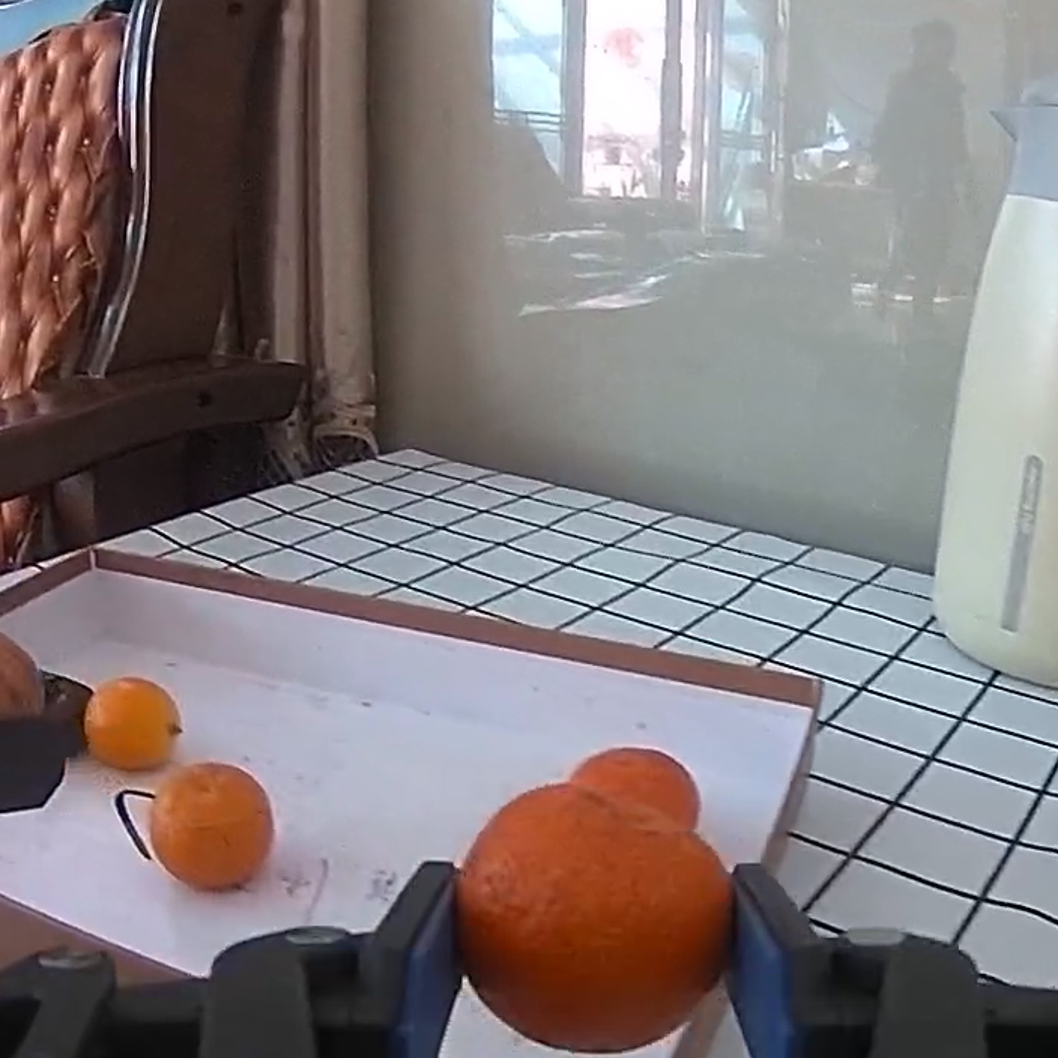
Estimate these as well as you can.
camera-nearest of the small bright orange fruit near x=209, y=827 and the large orange near x=592, y=915: the large orange
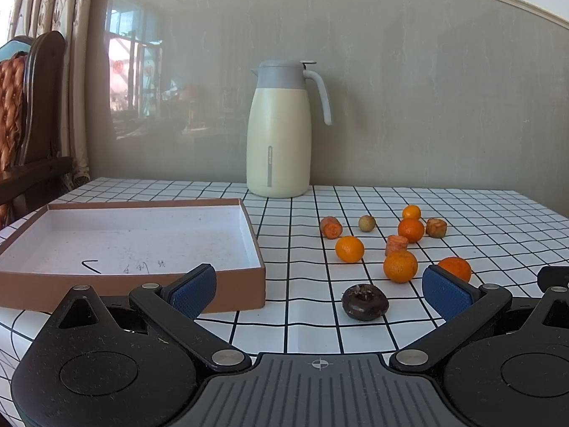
camera-nearest of the dark shrivelled fruit near x=363, y=302 and the shallow brown box near x=111, y=247: the dark shrivelled fruit
